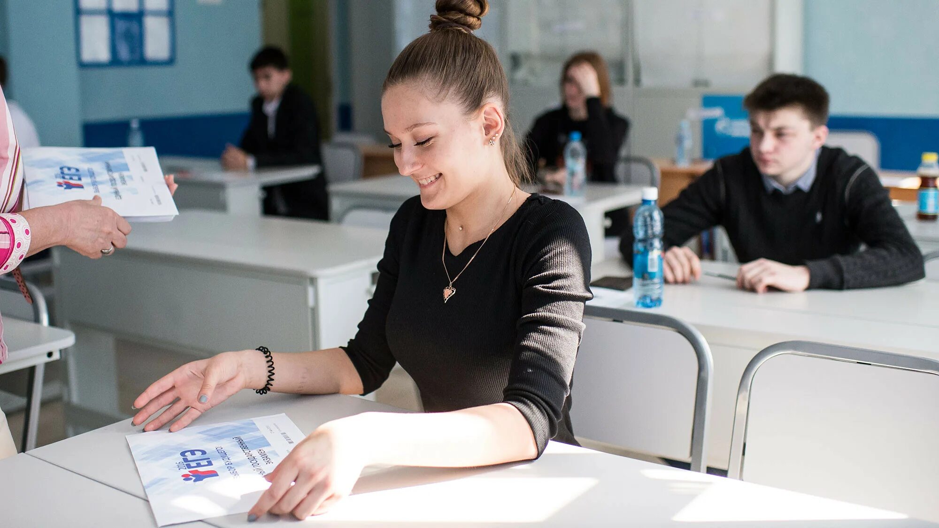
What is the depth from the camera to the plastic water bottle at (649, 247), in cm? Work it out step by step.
Edges: (649, 186), (649, 308)
Physical span parallel to the image plane: about 29.9 cm
Span in pixels = 308 - 186 = 122 px
Focal length: about 870 px
Distance from the camera = focal length * physical span / span in pixels = 870 * 29.9 / 122 = 213.2 cm
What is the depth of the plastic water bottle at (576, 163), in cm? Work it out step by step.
Edges: (575, 131), (575, 196)
Physical span parallel to the image plane: about 30.5 cm
Span in pixels = 196 - 131 = 65 px
Distance from the camera = focal length * physical span / span in pixels = 870 * 30.5 / 65 = 408.2 cm
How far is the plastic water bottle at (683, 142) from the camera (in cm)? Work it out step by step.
Edges: (684, 119), (683, 167)
Physical span parallel to the image plane: about 32.0 cm
Span in pixels = sqrt((684 - 683)^2 + (167 - 119)^2) = 48 px
Distance from the camera = focal length * physical span / span in pixels = 870 * 32.0 / 48 = 580.0 cm
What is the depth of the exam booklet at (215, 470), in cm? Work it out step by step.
Edges: (135, 463), (304, 436)
Physical span parallel to the image plane: about 24.0 cm
Span in pixels = sqrt((304 - 135)^2 + (463 - 436)^2) = 171 px
Distance from the camera = focal length * physical span / span in pixels = 870 * 24.0 / 171 = 122.1 cm
